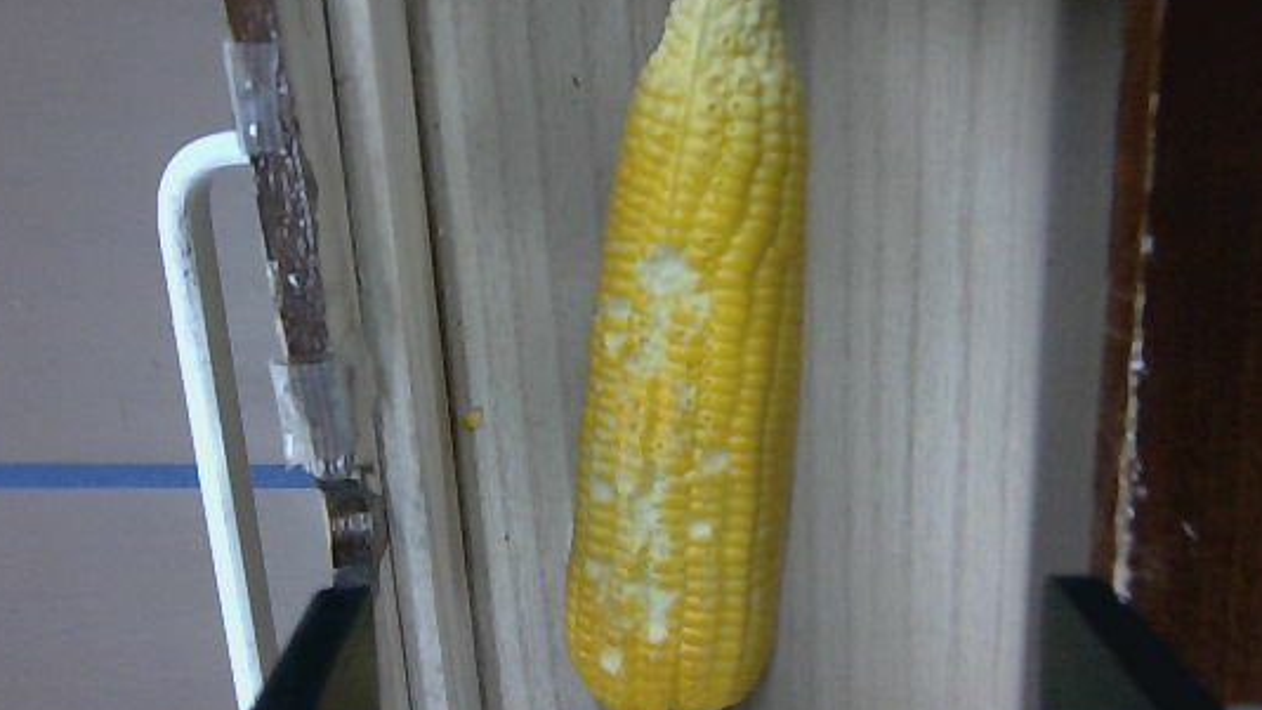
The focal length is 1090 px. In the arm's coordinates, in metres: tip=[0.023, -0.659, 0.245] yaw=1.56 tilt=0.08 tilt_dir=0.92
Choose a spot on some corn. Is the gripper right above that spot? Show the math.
Corn: at (694, 352)
Going straight down, the gripper lands at: (652, 421)
Gap right in the picture ≈ 0.009 m
Gap up in the picture ≈ 0.015 m
Picture right, in the arm's axes = (cos(yaw), sin(yaw)) = (cos(1.56), sin(1.56)) = (0.011, 1.000)
Picture up, in the arm's axes = (-sin(yaw), cos(yaw)) = (-1.000, 0.011)
Move = gap right * picture right + gap up * picture up = 0.009 * (0.011, 1.000) + 0.015 * (-1.000, 0.011) = (-0.015, 0.009) m
Goal = tip + move = (0.023, -0.659) + (-0.015, 0.009) = (0.008, -0.650) m
Length of the move = sqrt((-0.015)^2 + 0.009^2) = 0.017 m
Lined up (within 0.02 m)? 0.017 < 0.02, so yes
